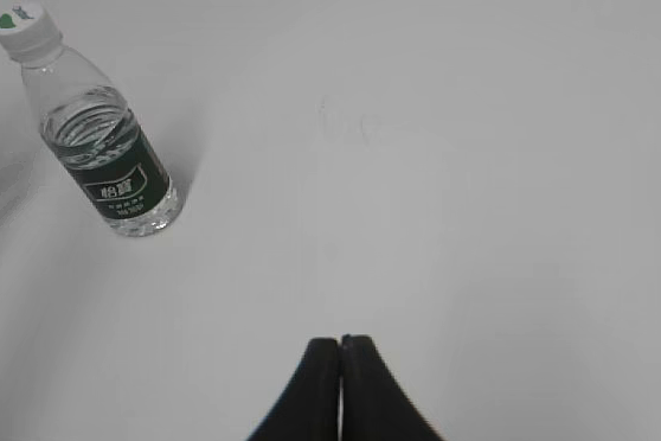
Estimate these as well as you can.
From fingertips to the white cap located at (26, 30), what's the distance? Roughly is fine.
29 cm.
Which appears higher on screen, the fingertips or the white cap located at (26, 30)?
The white cap located at (26, 30).
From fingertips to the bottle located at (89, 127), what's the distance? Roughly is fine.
30 cm.
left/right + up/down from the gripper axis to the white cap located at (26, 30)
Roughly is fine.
Left: 16 cm, up: 6 cm.
